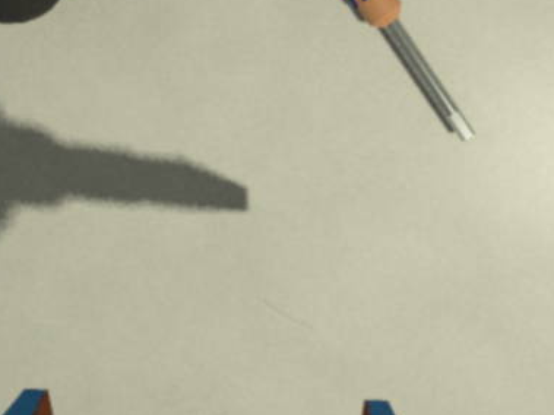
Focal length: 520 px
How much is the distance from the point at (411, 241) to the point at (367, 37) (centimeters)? 7.4 cm
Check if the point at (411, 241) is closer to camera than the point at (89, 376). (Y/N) Y
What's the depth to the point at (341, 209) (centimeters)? 19.0 cm
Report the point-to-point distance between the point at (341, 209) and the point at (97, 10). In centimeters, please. 11.2 cm
